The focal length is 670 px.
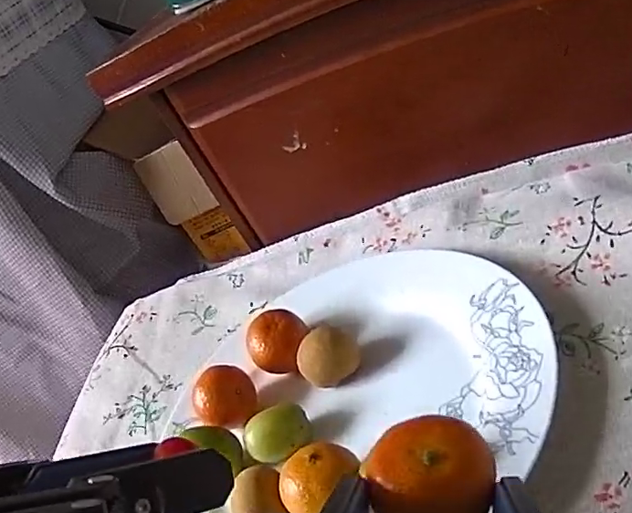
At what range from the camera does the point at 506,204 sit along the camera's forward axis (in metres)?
0.360

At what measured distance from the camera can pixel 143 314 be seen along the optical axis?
1.563 ft

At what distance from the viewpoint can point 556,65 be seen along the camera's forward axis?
0.333 m

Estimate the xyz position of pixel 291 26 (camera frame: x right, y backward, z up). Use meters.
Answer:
(-0.015, -0.338, 0.119)

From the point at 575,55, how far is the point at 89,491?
0.303 meters

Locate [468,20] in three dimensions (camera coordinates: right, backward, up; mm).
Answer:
(74, -327, 122)

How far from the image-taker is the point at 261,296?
1.404 feet

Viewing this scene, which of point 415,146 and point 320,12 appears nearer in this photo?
point 320,12

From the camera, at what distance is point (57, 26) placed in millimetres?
636

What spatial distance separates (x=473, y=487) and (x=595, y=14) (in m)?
0.268

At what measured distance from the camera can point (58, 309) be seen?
609 millimetres

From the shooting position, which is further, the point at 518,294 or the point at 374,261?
the point at 374,261

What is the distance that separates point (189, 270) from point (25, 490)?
1.591 ft

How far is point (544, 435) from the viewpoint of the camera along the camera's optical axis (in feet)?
0.759

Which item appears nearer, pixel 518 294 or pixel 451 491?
pixel 451 491

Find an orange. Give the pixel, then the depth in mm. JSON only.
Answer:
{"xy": [432, 476], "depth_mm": 133}

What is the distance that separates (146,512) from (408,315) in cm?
19.8

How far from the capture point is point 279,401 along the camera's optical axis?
0.340m
